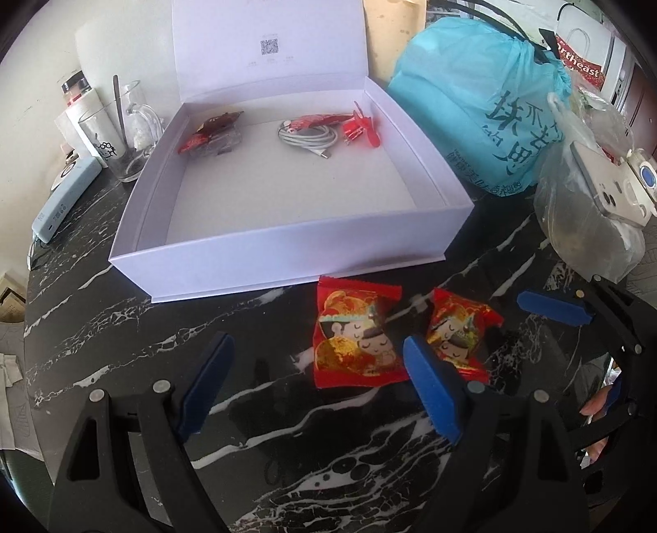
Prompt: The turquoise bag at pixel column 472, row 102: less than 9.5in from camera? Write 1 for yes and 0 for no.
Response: 1

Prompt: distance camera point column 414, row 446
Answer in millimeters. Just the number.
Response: 113

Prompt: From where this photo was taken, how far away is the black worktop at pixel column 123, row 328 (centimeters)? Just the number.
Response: 15.0

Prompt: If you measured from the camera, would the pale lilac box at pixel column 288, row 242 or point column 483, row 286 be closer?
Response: pale lilac box at pixel column 288, row 242

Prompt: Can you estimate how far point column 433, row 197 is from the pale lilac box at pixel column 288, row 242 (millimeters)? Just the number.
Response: 115

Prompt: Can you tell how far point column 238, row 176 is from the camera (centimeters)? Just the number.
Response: 22.0

